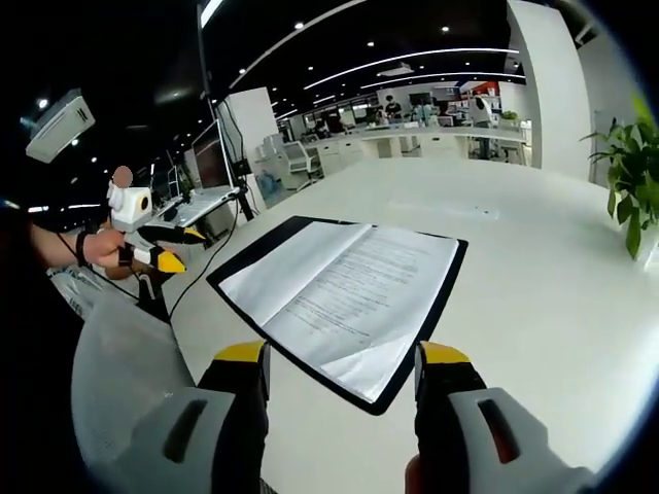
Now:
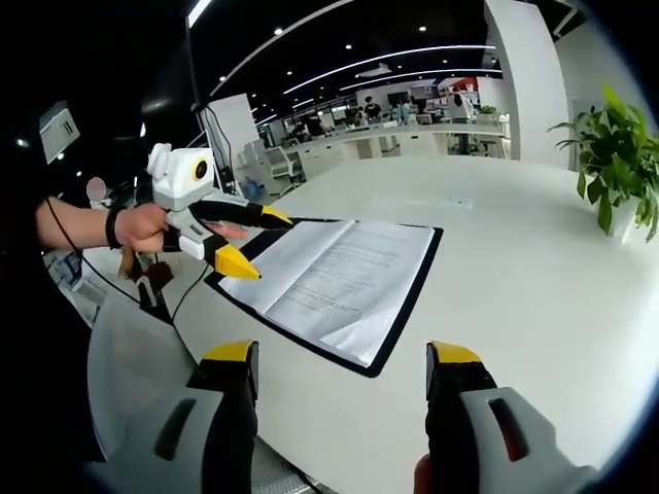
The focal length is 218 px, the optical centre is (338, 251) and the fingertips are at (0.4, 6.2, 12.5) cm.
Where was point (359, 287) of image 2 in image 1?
[372, 306]
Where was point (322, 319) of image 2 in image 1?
[326, 342]
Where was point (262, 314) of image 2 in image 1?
[260, 326]
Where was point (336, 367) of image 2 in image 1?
[337, 399]
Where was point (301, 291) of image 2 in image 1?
[305, 305]
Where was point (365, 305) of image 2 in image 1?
[377, 329]
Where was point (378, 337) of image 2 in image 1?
[388, 369]
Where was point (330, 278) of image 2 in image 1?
[338, 292]
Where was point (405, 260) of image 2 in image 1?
[425, 277]
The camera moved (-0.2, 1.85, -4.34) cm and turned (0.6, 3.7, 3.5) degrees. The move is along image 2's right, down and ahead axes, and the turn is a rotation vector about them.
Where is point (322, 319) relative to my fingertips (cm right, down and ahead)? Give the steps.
Match in image 1: (326, 342)
Lens distortion: too large to triangulate
Depth ≈ 28.2 cm
Right of the camera ≈ -2.1 cm
Down from the camera ≈ 9.1 cm
From the fingertips = (right, down, depth) − fingertips = (-2.1, 9.1, 28.2) − (0.4, 6.2, 12.5) = (-2.5, 2.9, 15.7) cm
Would the fingertips close on that exact spot? no
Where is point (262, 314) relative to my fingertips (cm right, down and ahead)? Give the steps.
Match in image 1: (260, 326)
Lens distortion: too large to triangulate
Depth ≈ 32.2 cm
Right of the camera ≈ -12.1 cm
Down from the camera ≈ 10.0 cm
From the fingertips = (right, down, depth) − fingertips = (-12.1, 10.0, 32.2) − (0.4, 6.2, 12.5) = (-12.5, 3.8, 19.7) cm
Would the fingertips close on that exact spot? no
